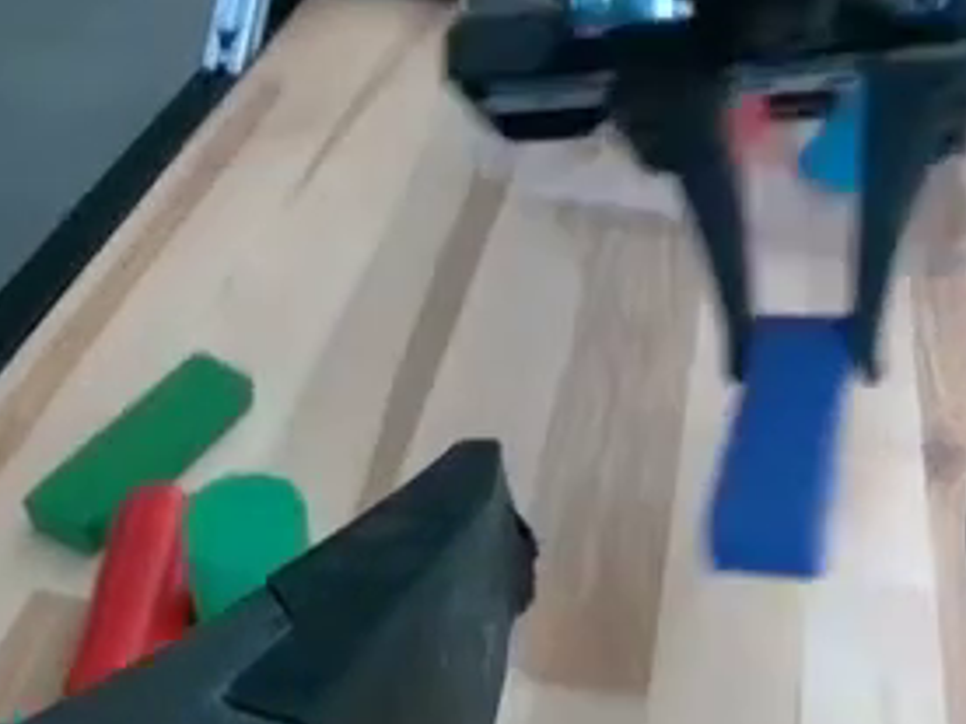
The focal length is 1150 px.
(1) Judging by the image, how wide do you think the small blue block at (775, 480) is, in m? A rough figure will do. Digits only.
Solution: 0.02
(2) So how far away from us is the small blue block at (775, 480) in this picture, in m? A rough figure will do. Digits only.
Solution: 0.24
